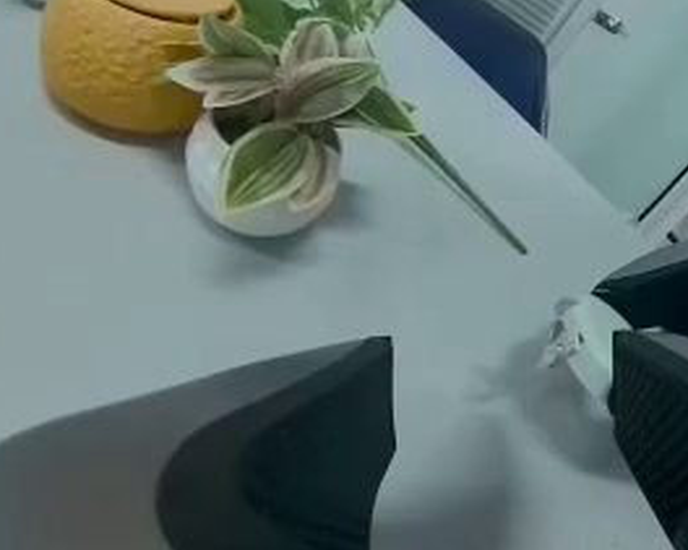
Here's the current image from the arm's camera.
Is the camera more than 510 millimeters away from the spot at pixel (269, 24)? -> no
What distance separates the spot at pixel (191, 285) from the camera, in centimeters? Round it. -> approx. 16 centimeters
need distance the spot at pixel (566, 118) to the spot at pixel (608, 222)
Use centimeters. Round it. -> approx. 167 centimeters
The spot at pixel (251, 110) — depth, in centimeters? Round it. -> approx. 14 centimeters
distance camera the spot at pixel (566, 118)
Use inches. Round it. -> approx. 63 inches
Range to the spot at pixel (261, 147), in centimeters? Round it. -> approx. 12 centimeters
